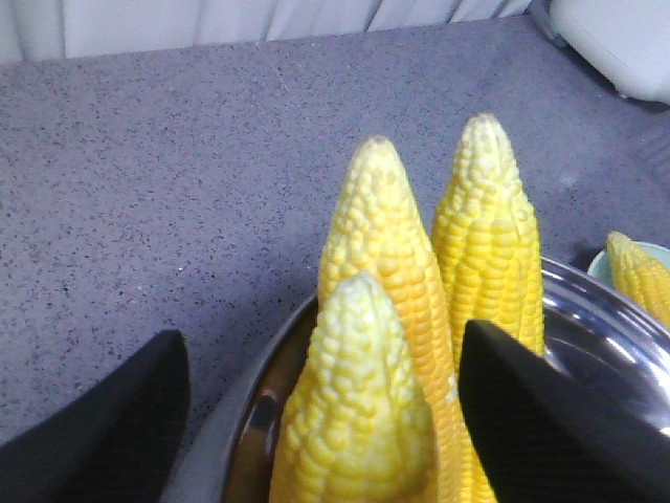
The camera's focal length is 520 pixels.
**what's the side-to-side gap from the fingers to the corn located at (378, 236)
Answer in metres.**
0.017 metres to the right

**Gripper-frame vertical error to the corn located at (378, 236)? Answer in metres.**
0.015 metres up

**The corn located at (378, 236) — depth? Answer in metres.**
approx. 0.151 metres

